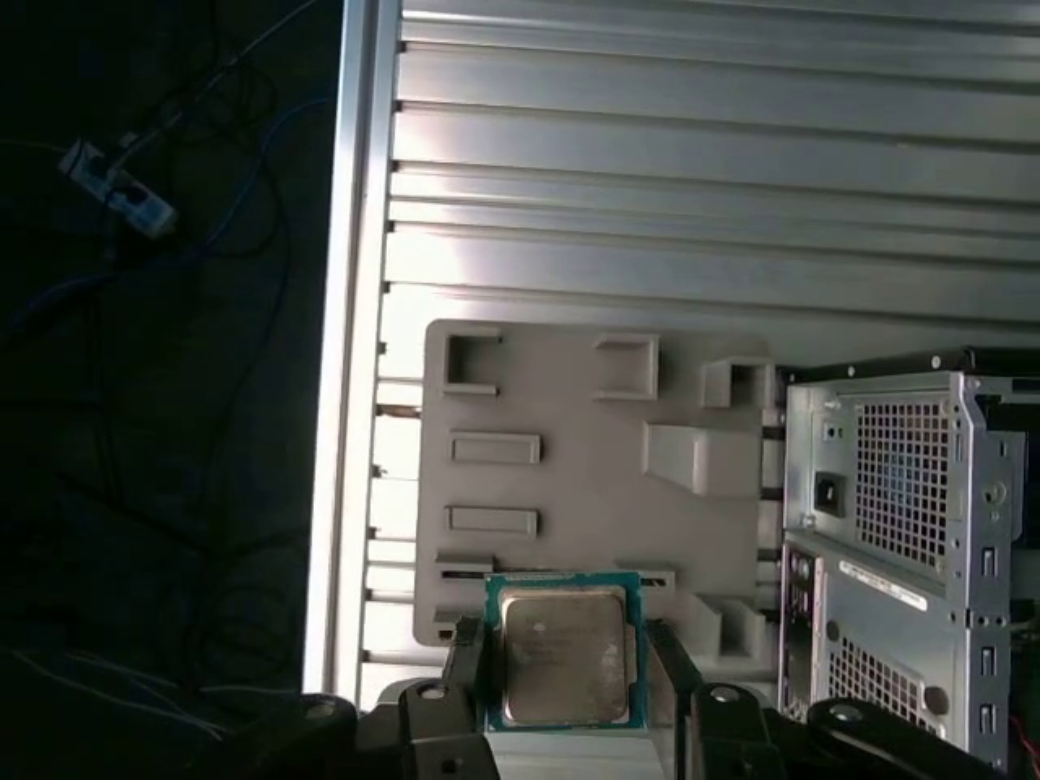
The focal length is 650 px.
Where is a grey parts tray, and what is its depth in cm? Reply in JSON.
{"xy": [587, 450], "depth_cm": 40.9}
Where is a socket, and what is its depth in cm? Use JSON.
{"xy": [147, 212], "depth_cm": 121.7}
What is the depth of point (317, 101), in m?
1.247
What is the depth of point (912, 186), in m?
0.422
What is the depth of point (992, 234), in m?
0.423
